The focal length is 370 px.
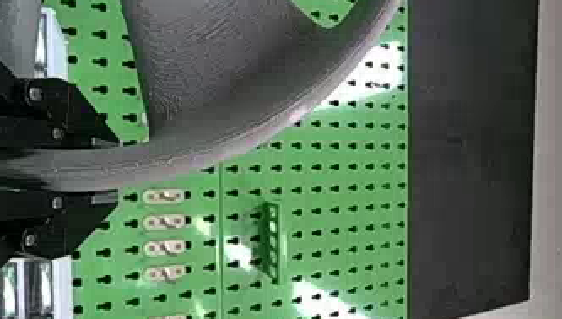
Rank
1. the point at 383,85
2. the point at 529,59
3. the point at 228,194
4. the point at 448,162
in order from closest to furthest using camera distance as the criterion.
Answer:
the point at 228,194 → the point at 383,85 → the point at 448,162 → the point at 529,59

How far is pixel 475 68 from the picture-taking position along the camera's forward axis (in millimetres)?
1125

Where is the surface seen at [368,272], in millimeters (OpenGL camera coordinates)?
(210, -273, -878)

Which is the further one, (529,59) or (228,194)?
(529,59)

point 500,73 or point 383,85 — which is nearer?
point 383,85

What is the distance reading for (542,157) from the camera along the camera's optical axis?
4.164 ft

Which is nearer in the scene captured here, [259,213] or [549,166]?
[259,213]

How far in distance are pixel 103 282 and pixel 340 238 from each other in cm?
50.4

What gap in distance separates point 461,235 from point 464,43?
1.874 ft

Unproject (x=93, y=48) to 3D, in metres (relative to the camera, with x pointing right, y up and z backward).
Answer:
(-0.332, 0.197, -0.634)

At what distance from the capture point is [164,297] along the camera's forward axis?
68.4 cm

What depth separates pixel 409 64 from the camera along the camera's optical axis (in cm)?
101.5

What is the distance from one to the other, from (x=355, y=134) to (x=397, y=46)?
0.832 ft

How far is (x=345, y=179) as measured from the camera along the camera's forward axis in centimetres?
85.3

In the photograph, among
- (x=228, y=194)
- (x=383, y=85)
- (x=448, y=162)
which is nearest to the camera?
(x=228, y=194)

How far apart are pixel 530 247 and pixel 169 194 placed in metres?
1.21

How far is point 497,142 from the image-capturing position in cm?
117.1

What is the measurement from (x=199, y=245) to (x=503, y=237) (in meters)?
0.99

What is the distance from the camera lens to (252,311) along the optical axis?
0.75 m

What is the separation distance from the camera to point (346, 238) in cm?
85.4

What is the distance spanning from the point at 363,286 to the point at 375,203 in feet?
0.66

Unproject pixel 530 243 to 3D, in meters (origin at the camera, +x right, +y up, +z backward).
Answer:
(0.839, -0.285, -1.244)

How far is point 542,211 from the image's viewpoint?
1272 mm
